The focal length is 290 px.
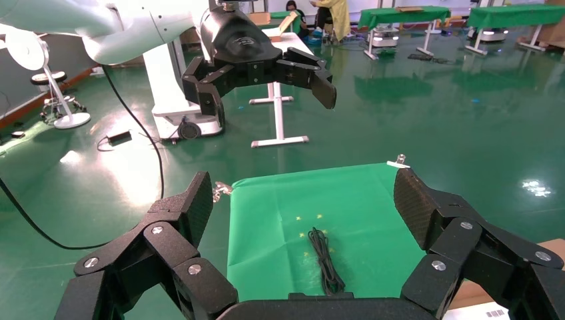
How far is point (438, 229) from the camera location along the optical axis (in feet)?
0.366

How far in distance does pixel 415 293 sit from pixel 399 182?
8.3 cm

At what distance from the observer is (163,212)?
0.112 m

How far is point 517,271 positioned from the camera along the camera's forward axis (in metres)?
0.088

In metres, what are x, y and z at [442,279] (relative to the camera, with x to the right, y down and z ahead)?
(0.041, 0.030, 0.075)

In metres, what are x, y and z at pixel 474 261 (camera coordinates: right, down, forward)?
(0.063, 0.033, 0.096)

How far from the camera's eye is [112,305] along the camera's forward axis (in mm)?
82

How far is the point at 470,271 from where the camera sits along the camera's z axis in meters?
0.099

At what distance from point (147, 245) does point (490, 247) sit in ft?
0.382

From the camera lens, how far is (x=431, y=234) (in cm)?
11.8

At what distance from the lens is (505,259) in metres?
0.091

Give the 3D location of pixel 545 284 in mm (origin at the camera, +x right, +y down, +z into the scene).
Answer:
(69, 32, 77)

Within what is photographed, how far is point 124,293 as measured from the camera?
0.091 meters

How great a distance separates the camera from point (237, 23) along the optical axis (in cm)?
33.1

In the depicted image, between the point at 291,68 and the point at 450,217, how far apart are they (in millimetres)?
263

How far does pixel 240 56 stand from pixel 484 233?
11.25 inches
